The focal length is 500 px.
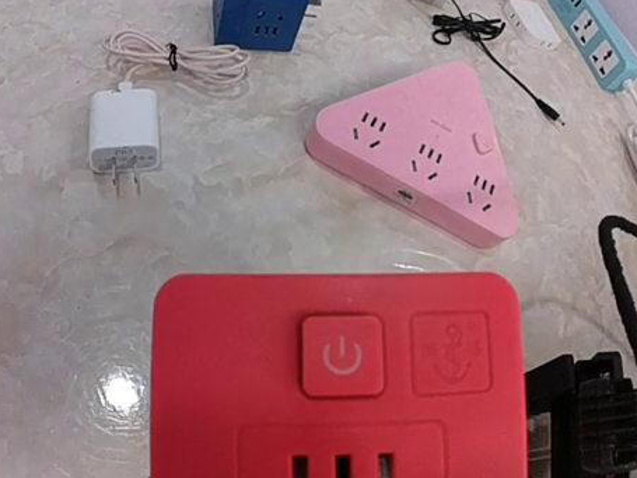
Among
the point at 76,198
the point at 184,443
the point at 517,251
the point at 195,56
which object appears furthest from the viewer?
the point at 517,251

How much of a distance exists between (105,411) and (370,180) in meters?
0.21

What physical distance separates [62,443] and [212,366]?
198 mm

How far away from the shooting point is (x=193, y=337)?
71mm

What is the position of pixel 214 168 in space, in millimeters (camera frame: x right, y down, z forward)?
(-64, -43, 299)

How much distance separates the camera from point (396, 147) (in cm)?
30.5

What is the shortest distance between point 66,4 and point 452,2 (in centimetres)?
36.9

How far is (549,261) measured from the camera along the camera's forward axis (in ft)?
1.14

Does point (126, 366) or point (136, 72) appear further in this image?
point (136, 72)

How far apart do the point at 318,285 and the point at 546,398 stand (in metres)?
0.21

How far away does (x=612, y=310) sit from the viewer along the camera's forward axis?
34.8 centimetres

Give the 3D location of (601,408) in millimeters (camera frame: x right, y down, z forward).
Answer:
(105, 64, 157)

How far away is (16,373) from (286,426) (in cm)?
21.7

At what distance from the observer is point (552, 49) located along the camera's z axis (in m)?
0.48

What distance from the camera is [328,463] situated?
0.218ft

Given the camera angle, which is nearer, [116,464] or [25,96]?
[116,464]

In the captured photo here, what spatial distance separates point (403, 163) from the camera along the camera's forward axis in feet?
0.99

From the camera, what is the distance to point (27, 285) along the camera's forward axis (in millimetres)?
237

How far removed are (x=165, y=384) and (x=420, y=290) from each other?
0.04m

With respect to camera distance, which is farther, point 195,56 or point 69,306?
point 195,56

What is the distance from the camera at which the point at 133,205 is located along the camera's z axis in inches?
10.79

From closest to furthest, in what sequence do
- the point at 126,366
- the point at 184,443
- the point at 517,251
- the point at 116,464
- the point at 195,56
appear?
the point at 184,443 < the point at 116,464 < the point at 126,366 < the point at 195,56 < the point at 517,251

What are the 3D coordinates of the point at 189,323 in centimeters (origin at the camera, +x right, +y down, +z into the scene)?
(-1.9, 1.2, 7.1)
